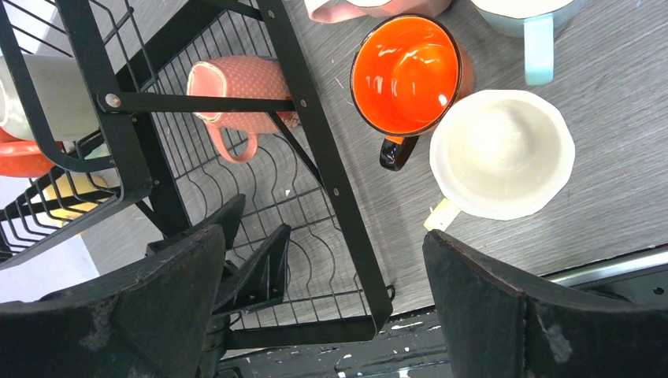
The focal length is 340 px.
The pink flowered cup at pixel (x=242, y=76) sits twenty centimetres from the gripper's fingertips.
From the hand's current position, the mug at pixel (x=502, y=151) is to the right.
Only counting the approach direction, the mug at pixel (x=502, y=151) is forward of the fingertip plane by thirteen centimetres.
